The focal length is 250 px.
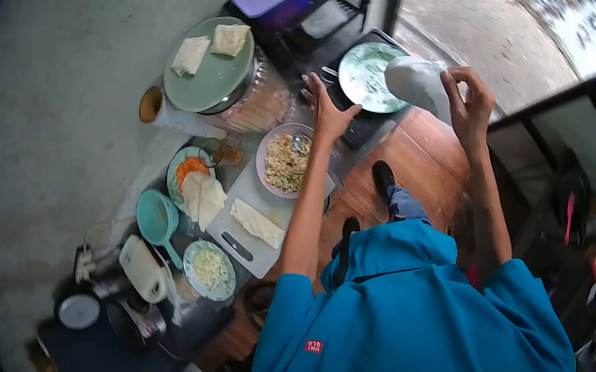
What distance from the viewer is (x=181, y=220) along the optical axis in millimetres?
789

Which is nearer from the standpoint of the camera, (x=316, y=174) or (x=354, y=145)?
(x=316, y=174)

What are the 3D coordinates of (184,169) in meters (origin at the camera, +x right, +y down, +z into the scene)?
(-0.393, -0.057, 0.781)

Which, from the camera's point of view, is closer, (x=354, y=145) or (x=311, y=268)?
(x=311, y=268)

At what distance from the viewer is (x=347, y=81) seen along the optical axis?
616 millimetres

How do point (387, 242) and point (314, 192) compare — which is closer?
point (314, 192)

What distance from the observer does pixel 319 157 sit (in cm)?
43.2

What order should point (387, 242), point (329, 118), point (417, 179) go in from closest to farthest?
point (329, 118)
point (387, 242)
point (417, 179)

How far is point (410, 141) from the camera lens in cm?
132.8

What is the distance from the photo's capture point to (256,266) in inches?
28.88

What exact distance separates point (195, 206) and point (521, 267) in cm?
83.7

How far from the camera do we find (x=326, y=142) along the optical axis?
0.441 metres

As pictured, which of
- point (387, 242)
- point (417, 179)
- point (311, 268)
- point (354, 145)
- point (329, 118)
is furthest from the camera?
point (417, 179)

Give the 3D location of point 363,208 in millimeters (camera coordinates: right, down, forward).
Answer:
(387, 134, 1419)

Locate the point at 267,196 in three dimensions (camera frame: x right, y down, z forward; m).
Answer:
(-0.089, 0.030, 0.708)

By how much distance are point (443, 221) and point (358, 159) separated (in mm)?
970

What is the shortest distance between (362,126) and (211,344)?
1693 mm

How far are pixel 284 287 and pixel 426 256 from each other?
0.980 feet

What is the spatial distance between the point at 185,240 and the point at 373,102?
769mm

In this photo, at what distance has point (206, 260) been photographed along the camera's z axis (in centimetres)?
76.2

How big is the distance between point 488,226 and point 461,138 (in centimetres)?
15.2

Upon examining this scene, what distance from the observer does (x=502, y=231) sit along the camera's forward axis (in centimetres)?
28.1

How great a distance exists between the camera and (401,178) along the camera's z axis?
1.318m
